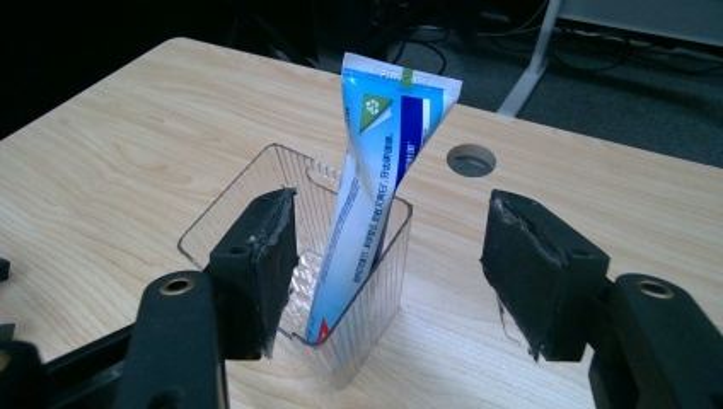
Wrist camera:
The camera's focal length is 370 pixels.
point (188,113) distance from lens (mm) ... 478
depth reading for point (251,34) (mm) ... 1479
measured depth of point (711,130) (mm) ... 1258
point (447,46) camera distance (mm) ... 1710
